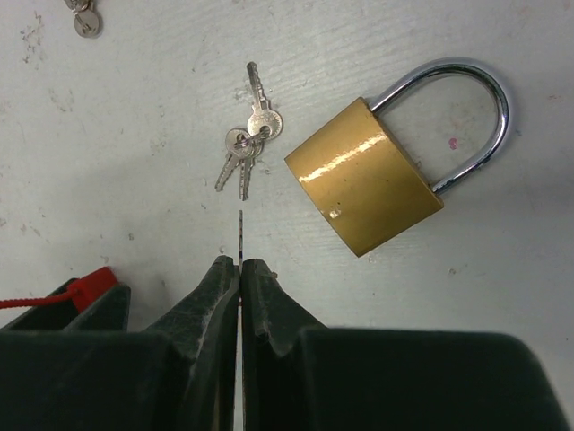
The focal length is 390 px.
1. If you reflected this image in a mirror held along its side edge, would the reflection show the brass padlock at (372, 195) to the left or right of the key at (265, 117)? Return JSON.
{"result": "left"}
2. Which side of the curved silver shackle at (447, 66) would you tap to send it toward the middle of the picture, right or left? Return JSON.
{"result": "right"}
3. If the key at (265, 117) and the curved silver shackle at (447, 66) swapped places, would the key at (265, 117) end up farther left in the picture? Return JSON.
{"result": "no"}
